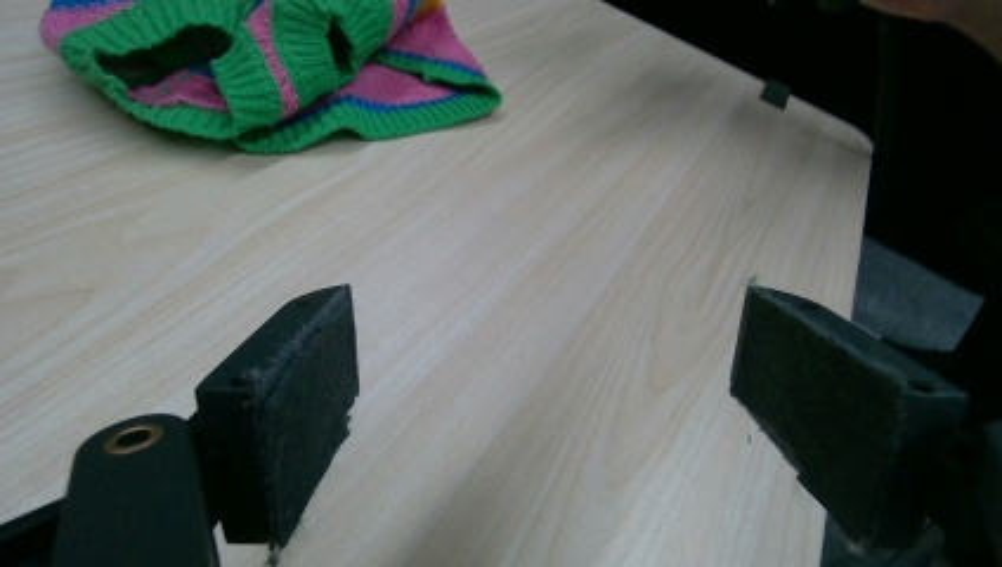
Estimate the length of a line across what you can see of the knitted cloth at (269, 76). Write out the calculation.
True size ≈ 18.4 cm
Edges: (81, 76), (485, 76)
Apparent size = 485 - 81 = 404 px
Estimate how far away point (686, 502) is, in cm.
16.5
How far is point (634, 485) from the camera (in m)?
0.165
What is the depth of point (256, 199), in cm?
20.5
